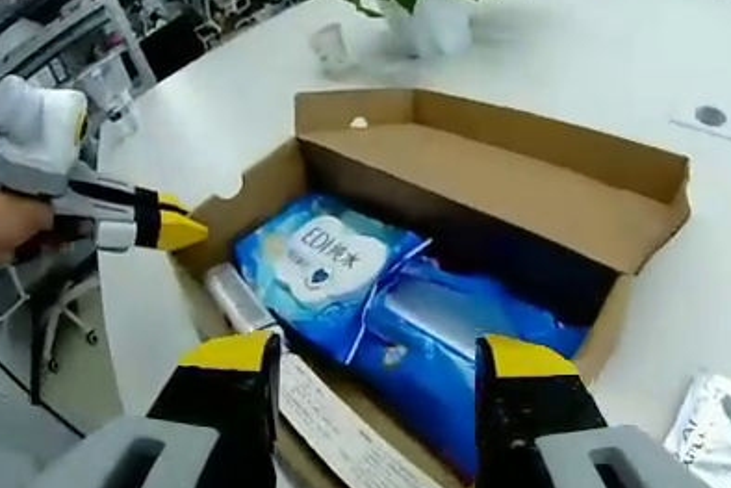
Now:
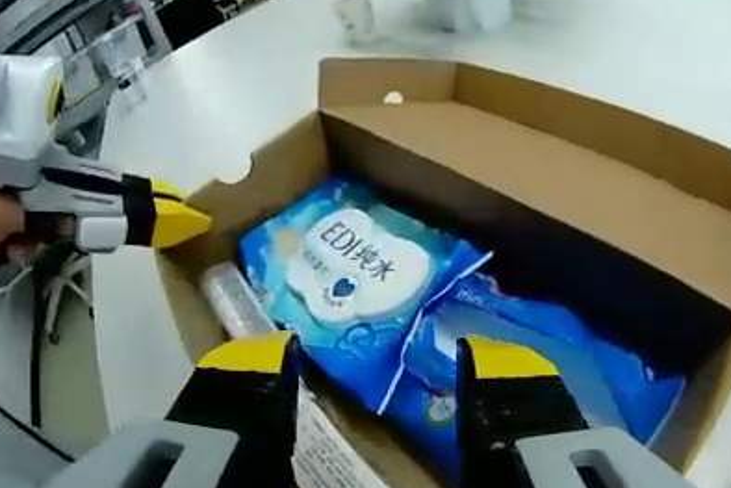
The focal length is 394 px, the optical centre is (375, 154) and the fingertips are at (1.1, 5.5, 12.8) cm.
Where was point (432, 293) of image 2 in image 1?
[385, 271]
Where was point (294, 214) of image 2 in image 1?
[279, 223]
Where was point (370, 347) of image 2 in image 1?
[340, 318]
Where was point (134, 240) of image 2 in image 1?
[143, 242]
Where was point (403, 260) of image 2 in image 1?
[366, 251]
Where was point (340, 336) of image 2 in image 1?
[318, 312]
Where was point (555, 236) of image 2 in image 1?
[476, 221]
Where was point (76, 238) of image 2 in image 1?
[94, 238]
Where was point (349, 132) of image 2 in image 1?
[322, 154]
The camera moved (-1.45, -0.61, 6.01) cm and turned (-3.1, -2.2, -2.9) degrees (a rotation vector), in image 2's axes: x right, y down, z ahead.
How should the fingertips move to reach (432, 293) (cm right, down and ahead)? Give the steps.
In image 1: (385, 271)
Lens distortion: small
Without the rotation = (385, 271) rotated by (3.1, 2.2, 2.9) degrees = (395, 249)
Shift in y = 249 - 293 = -44 px
Pixels from centre = 249 - 154 = 95 px
Depth = (focal length · move down - pixels from centre · move ahead) / shift = (394 · (-0.61) - 95 · 6.01) / (-44) = (-240.34 - 570.95) / (-44) = -811.29 / (-44) = 18.4 cm
Right of the camera ≈ 2.8 cm
Down from the camera ≈ 6.8 cm
From the fingertips = (right, down, depth) - fingertips = (2.8, 6.8, 18.4) - (1.1, 5.5, 12.8) = (1.7, 1.3, 5.6) cm
Is that point where the fingertips would close? no
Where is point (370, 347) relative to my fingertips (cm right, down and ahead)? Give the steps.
In image 1: (340, 318)
Lens distortion: too large to triangulate
Depth ≈ 17.6 cm
Right of the camera ≈ -0.2 cm
Down from the camera ≈ 9.5 cm
From the fingertips = (right, down, depth) - fingertips = (-0.2, 9.5, 17.6) - (1.1, 5.5, 12.8) = (-1.3, 4.0, 4.8) cm
Is that point where the fingertips would close? no
